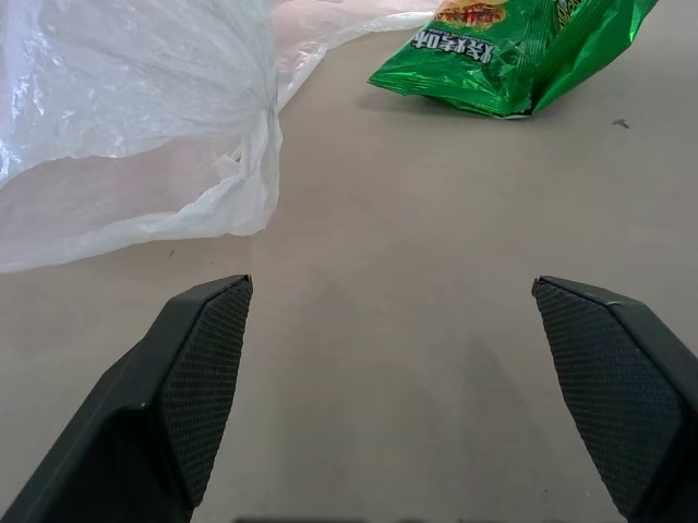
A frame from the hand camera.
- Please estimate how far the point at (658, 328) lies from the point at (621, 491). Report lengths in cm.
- ~2.8 cm
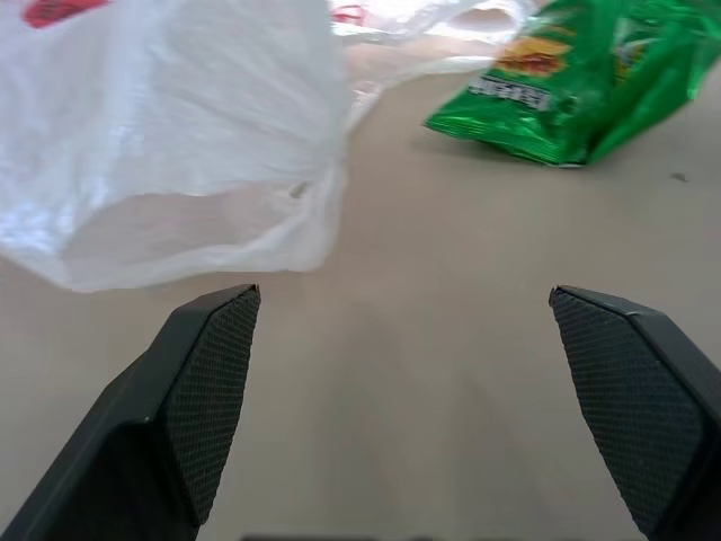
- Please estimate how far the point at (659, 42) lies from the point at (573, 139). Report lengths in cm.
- ~5.2 cm
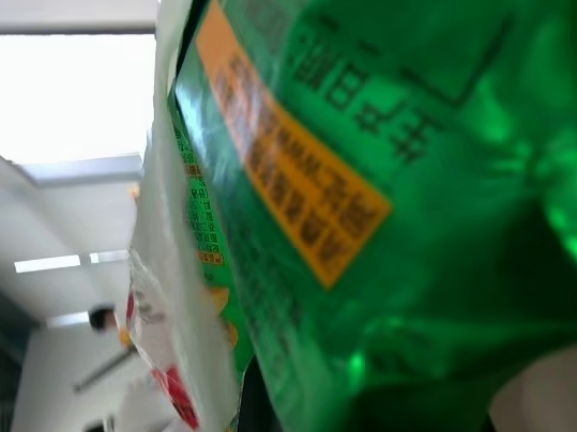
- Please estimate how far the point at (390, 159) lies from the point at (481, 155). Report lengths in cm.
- ~1.3 cm
